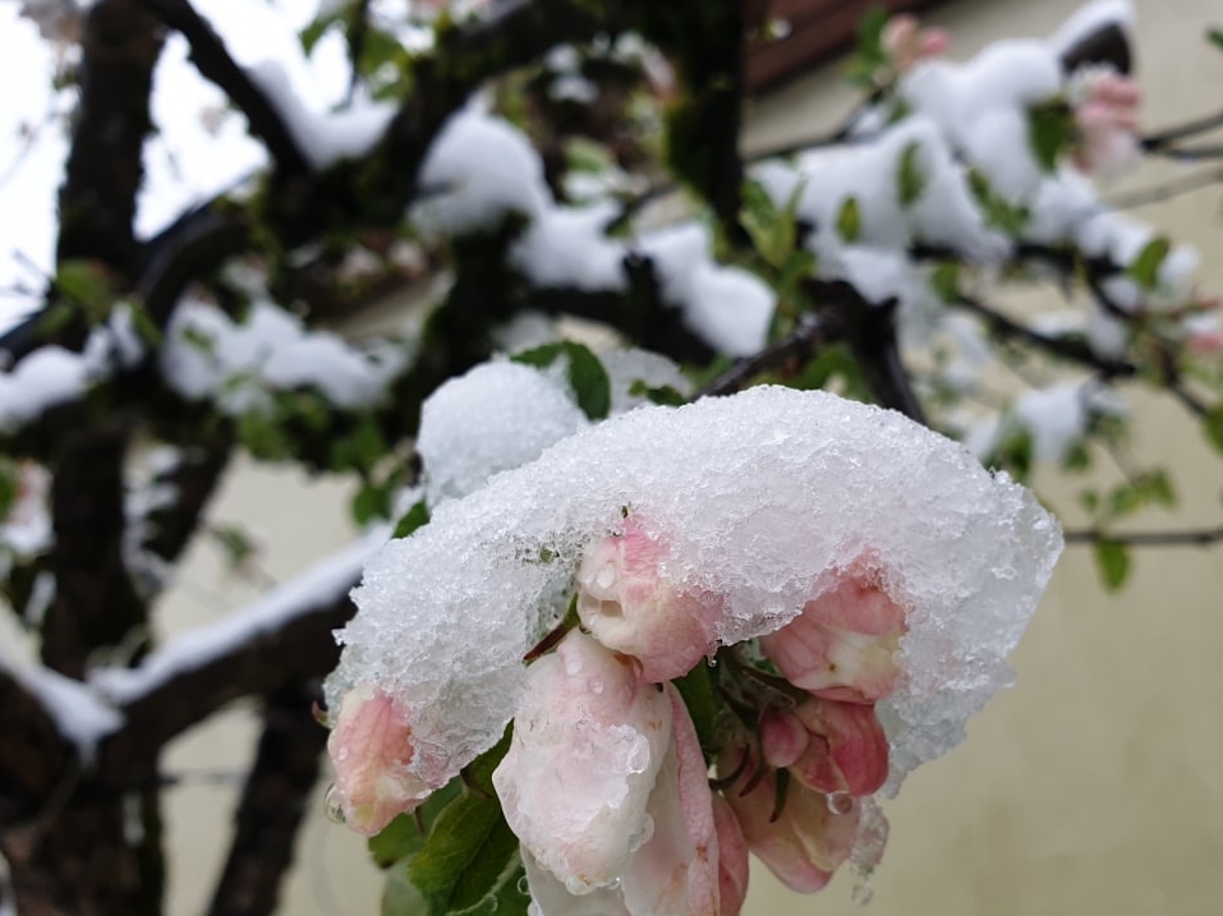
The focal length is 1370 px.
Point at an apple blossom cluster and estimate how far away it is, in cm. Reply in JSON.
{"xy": [689, 650], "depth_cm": 12.6}
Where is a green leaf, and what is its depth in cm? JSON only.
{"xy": [467, 850], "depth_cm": 13.9}
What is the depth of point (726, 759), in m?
0.146
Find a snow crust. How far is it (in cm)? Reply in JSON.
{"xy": [726, 547], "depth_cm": 12.7}
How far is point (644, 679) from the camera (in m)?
0.129
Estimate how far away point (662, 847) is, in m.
0.132
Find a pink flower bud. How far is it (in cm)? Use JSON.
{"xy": [584, 762], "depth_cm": 12.3}
